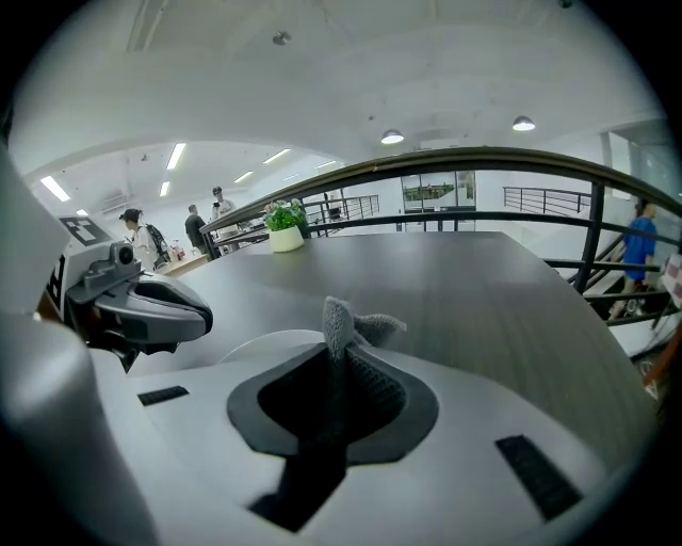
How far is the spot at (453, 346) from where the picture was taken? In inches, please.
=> 4.8 inches
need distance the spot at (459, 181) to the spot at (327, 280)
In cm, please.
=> 826.6 centimetres
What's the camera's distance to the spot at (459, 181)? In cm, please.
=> 547.2 centimetres
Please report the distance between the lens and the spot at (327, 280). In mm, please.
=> 301 millimetres
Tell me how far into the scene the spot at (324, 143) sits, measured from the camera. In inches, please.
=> 129.0 inches
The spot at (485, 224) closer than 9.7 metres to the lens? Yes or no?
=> yes
